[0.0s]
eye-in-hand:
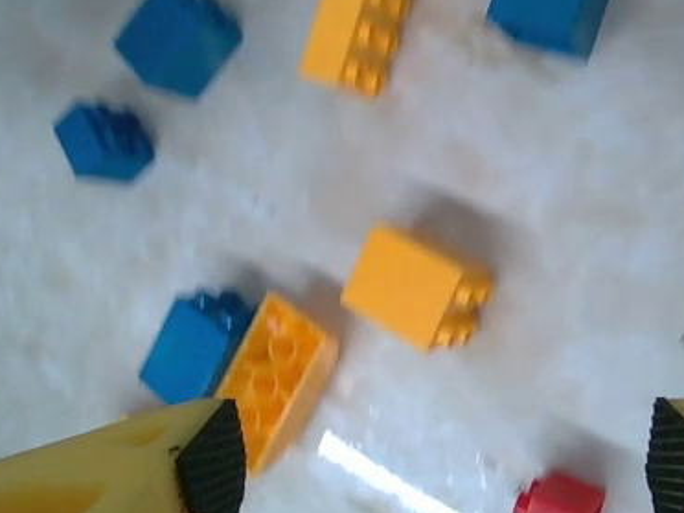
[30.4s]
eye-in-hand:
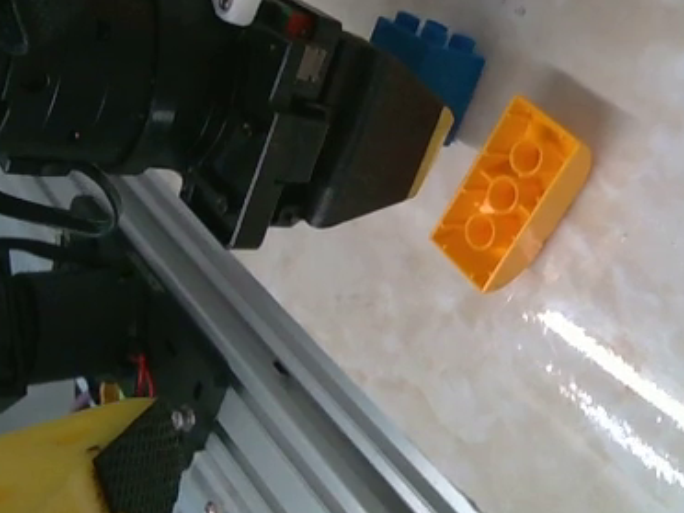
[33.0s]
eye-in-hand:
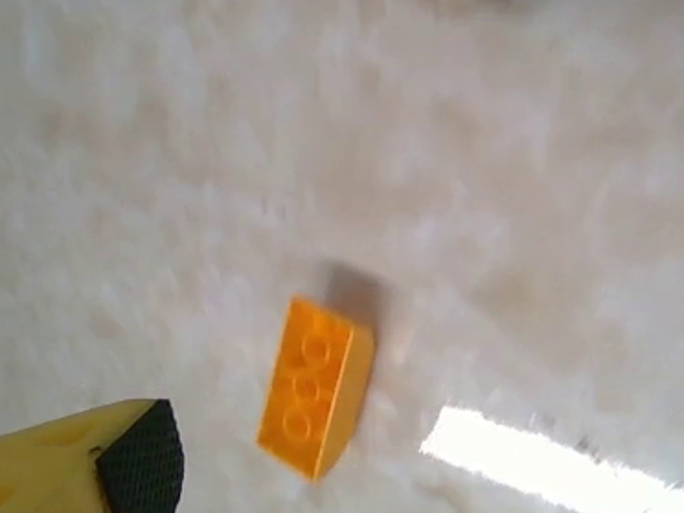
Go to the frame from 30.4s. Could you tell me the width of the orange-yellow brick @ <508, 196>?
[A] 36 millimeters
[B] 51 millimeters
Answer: [A]
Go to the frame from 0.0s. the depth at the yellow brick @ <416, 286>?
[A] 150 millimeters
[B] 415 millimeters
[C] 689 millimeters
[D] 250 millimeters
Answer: [D]
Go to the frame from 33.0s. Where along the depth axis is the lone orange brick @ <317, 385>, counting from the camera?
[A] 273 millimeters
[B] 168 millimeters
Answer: [A]
